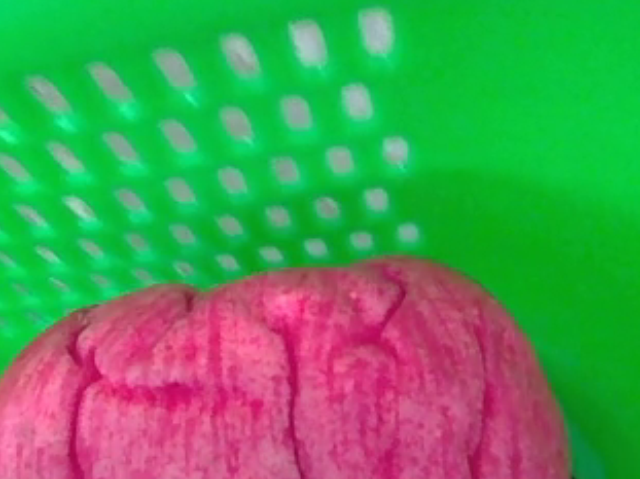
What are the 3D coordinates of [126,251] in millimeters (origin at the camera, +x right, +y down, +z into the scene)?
(-29, 2, 121)

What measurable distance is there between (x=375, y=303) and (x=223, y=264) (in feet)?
0.180

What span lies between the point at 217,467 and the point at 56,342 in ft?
0.075

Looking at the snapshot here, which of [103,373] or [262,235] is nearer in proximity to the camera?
[103,373]

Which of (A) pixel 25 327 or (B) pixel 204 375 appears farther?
(A) pixel 25 327

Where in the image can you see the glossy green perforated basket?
[416,31]

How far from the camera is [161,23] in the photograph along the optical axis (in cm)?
8.0

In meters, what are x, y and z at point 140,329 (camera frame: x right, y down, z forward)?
(-0.017, 0.009, 0.075)

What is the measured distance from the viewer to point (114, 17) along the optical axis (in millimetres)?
79

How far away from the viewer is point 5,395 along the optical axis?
75 millimetres

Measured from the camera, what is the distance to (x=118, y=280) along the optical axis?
0.128m

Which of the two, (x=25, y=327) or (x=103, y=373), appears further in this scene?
(x=25, y=327)

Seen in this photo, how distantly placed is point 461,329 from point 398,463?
14 mm

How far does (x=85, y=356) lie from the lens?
74 mm

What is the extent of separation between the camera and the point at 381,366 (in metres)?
0.069

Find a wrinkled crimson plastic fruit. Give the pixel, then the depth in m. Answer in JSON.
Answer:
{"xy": [274, 445], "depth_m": 0.066}

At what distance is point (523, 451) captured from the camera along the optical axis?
2.80 inches

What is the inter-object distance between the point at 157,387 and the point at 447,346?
26mm

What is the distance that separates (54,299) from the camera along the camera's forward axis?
0.437ft
